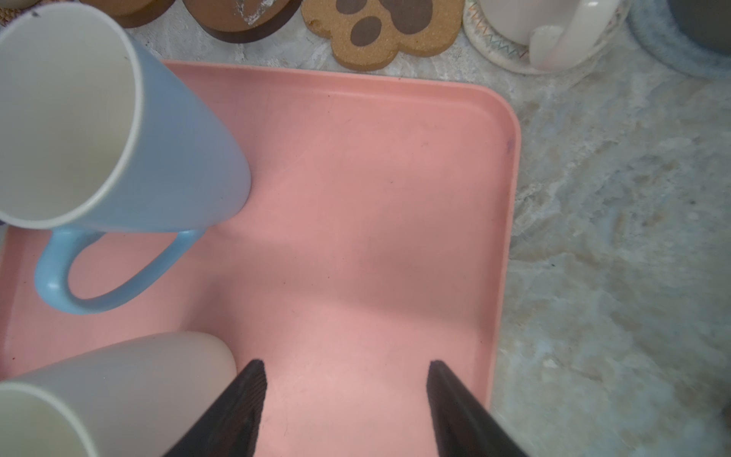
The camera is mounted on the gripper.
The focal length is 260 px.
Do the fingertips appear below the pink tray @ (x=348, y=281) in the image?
yes
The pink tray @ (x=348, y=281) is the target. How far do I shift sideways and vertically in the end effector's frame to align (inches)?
0.1 in to the left; 1.0 in down
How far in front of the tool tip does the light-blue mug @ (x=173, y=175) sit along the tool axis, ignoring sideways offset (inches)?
2.0 in
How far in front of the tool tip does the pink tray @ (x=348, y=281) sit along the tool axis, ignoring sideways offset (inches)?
3.4 in
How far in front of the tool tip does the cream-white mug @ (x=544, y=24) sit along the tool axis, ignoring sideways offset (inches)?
4.9 in
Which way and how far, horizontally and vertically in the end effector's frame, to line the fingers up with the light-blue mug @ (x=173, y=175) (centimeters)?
8.0 cm to the left; 5.6 cm up
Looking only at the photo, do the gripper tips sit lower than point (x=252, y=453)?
no
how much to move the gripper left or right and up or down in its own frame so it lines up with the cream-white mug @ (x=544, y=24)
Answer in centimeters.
11.5 cm to the right; 12.1 cm up
